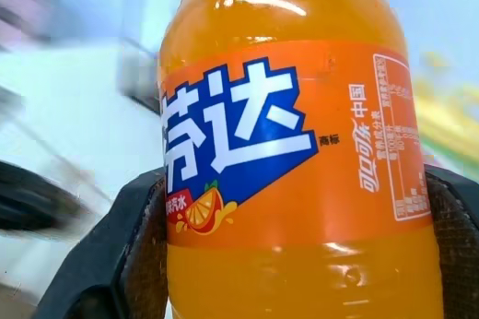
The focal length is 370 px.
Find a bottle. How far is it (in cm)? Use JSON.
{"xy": [303, 255], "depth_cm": 6.4}
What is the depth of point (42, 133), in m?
0.494
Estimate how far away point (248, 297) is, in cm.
6.5
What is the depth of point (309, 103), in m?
0.067
